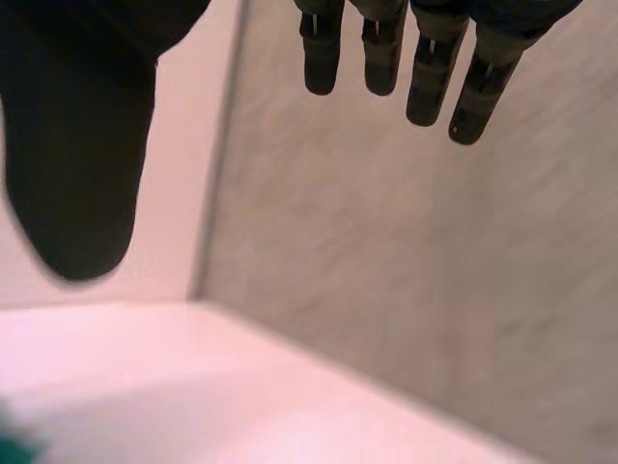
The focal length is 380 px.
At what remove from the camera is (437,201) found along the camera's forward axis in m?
0.554

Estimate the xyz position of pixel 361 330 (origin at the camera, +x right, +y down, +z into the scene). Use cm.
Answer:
(8.9, 16.1, 60.7)

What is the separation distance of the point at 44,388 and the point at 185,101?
24.50 inches

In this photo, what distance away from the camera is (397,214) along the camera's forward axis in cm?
59.0

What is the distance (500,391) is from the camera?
1.576ft

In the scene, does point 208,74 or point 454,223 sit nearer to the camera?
point 454,223

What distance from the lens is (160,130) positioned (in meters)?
0.815

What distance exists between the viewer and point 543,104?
0.484 m

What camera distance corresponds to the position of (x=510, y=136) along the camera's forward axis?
504 millimetres

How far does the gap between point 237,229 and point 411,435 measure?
0.500 metres

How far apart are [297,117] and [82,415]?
1.888ft

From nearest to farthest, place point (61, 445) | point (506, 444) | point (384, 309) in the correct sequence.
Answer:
1. point (61, 445)
2. point (506, 444)
3. point (384, 309)

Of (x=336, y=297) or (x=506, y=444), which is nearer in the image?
(x=506, y=444)

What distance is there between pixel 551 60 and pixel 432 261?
11.90 inches

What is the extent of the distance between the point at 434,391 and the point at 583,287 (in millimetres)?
234

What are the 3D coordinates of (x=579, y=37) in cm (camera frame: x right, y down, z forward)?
(34.0, -23.8, 46.8)

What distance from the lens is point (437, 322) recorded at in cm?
53.7

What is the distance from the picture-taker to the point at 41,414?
415mm

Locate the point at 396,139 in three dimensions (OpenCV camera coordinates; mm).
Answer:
(144, -142, 604)

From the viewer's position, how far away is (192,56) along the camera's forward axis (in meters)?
0.846

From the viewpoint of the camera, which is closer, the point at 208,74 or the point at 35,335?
the point at 35,335

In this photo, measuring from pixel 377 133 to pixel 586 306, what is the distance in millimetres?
374

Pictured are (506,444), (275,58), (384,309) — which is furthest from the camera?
(275,58)
